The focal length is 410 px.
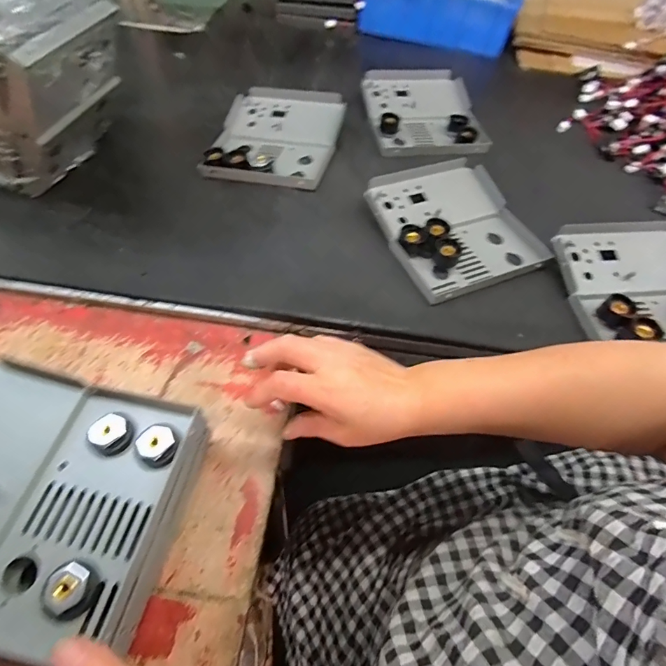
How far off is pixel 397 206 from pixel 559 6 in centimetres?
89.8

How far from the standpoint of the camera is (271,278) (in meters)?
0.455

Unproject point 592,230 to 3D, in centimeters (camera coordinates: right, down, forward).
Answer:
(29.3, -11.6, 46.2)

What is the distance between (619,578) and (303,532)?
36.6 centimetres

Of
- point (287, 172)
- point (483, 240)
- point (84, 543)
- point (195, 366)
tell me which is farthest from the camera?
point (287, 172)

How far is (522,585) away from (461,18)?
91.5 centimetres

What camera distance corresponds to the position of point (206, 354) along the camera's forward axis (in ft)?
1.302

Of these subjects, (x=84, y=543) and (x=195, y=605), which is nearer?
(x=84, y=543)

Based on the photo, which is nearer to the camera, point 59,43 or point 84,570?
point 84,570

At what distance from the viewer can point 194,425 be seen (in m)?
0.299

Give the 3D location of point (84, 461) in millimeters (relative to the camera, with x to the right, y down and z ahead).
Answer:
(-172, 89, 282)

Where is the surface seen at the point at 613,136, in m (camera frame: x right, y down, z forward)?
(0.416, -0.292, 0.606)

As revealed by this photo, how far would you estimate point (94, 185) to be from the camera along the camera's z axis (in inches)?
20.34

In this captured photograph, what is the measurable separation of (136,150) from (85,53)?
0.444 feet

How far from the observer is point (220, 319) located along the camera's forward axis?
41.4cm

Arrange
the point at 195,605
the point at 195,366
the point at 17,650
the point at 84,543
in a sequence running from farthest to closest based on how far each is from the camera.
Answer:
the point at 195,366
the point at 195,605
the point at 84,543
the point at 17,650

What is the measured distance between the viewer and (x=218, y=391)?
0.376 m

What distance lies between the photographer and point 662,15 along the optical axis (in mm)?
771

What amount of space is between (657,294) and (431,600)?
0.400 metres

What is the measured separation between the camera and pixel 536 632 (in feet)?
0.657

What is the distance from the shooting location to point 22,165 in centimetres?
46.1

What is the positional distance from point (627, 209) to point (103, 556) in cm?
70.7

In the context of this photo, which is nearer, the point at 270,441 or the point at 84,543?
the point at 84,543
